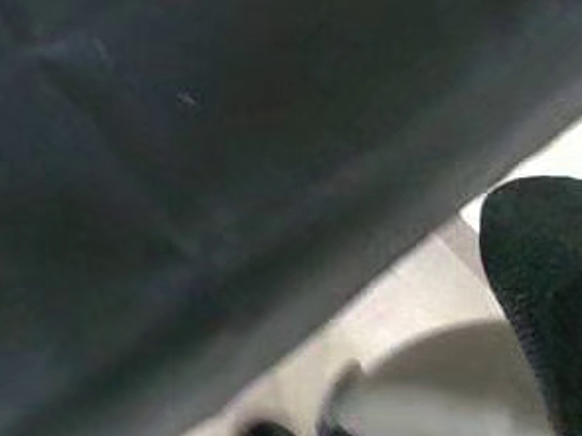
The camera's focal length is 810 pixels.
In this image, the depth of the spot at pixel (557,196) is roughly 98 mm.
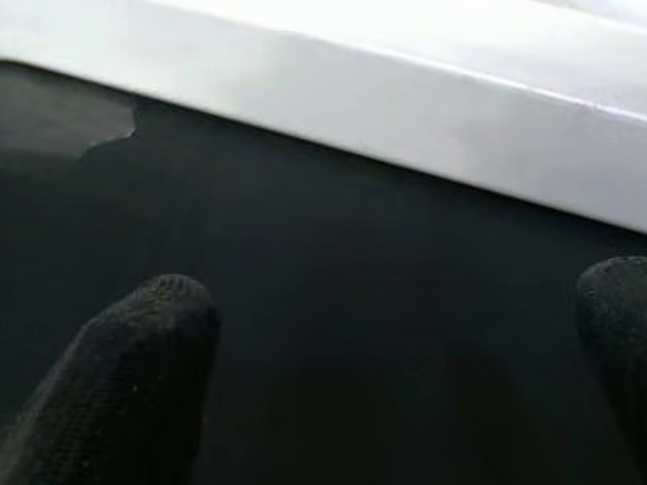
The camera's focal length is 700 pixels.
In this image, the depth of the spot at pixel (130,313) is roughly 84 mm.
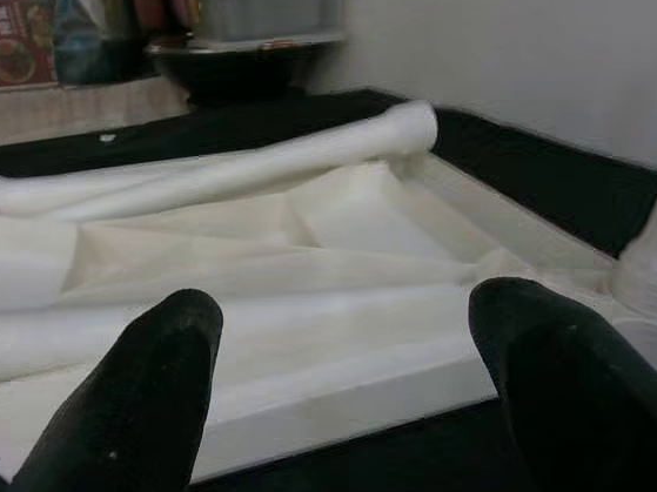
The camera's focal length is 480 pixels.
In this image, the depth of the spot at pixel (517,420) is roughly 84 mm.
